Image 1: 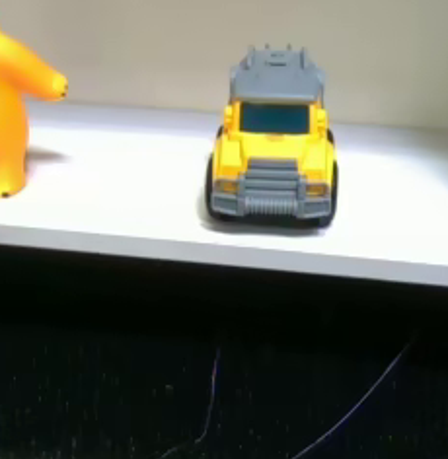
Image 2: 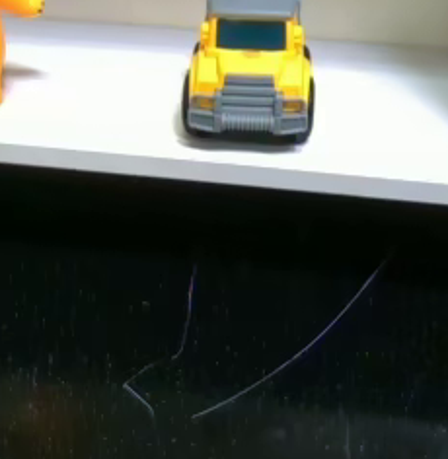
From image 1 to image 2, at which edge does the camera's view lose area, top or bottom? Top
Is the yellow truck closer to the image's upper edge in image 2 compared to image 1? Yes
